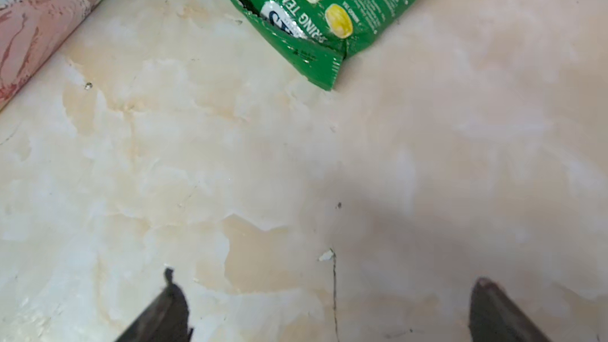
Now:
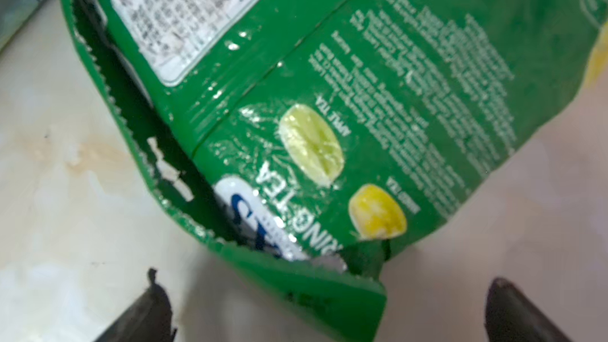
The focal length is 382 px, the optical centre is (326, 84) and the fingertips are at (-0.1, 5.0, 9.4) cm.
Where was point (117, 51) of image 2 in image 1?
out of view
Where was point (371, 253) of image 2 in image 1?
[336, 44]
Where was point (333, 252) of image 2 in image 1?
[317, 36]
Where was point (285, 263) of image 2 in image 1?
[295, 38]
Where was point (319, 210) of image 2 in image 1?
[311, 14]
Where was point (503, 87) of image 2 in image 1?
out of view
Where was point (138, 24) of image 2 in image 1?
out of view
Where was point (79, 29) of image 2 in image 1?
out of view
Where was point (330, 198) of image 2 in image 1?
[316, 9]
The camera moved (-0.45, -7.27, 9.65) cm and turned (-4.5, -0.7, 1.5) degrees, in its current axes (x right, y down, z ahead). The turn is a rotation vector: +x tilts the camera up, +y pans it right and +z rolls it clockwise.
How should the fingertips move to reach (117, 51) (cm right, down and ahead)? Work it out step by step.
In image 1: out of view, so can't triangulate
Depth ≈ 10.2 cm
Right of the camera = (x - centre x) · depth / focal length = (117 - 326) · 10.2 / 382 = -5.6 cm
Down from the camera = (y - centre y) · depth / focal length = (51 - 84) · 10.2 / 382 = -0.9 cm
From the fingertips = (right, down, depth) - fingertips = (-5.6, -0.9, 10.2) - (-0.1, 5.0, 9.4) = (-5.5, -5.9, 0.8) cm
Between the fingers? no
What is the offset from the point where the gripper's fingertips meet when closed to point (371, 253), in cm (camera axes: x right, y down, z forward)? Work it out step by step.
In image 1: (336, 44)
Lens distortion: small
Corrected for the turn = (336, 44) rotated by (4.5, 0.7, -1.5) degrees = (339, 13)
Shift in y = 13 - 253 = -240 px
Pixels from centre = 13 - 84 = -71 px
Depth = (focal length · move down - pixels from centre · move ahead) / shift = (382 · (-7.27) - (-71) · 9.65) / (-240) = (-2777.14 - (-685.15)) / (-240) = -2091.99 / (-240) = 8.7 cm
Right of the camera ≈ 1.0 cm
Down from the camera ≈ 3.6 cm
From the fingertips = (right, down, depth) - fingertips = (1.0, 3.6, 8.7) - (-0.1, 5.0, 9.4) = (1.1, -1.4, -0.7) cm
Between the fingers? maybe
